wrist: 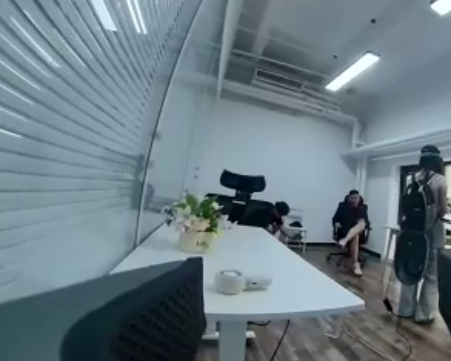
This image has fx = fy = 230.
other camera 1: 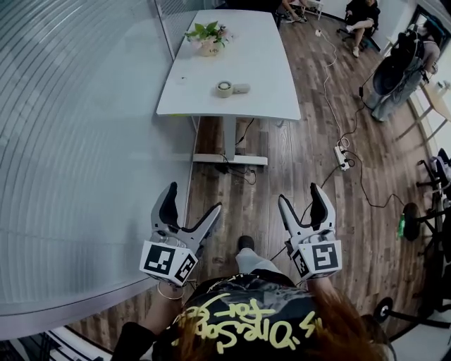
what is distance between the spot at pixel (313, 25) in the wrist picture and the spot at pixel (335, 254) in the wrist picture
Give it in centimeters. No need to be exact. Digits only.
374
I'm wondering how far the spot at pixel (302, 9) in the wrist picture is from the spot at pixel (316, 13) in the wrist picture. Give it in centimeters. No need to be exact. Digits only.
20
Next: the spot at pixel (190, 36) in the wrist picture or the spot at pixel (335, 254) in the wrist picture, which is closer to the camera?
spot at pixel (190, 36) in the wrist picture
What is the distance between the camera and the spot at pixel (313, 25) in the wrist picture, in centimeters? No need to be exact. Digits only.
266
